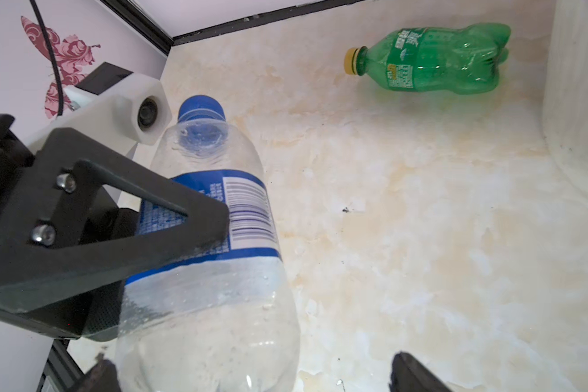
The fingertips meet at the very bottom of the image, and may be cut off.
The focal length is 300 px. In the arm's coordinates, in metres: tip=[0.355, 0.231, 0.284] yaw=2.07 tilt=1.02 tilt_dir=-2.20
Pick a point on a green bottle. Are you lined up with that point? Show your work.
Green bottle: at (436, 62)
Spot straight below the gripper: (281, 366)
Error right in the picture: about 0.086 m
Error up in the picture: about 0.252 m
Picture right, in the arm's axes = (cos(yaw), sin(yaw)) = (cos(2.07), sin(2.07)) = (-0.479, 0.878)
Picture up, in the arm's axes = (-sin(yaw), cos(yaw)) = (-0.878, -0.479)
Move = error right * picture right + error up * picture up = 0.086 * (-0.479, 0.878) + 0.252 * (-0.878, -0.479) = (-0.262, -0.045) m
Target = tip + move = (0.355, 0.231) + (-0.262, -0.045) = (0.093, 0.186) m
Length of the move = sqrt((-0.262)^2 + (-0.045)^2) = 0.266 m
Lined up (within 0.02 m)? 0.266 >= 0.02, so no
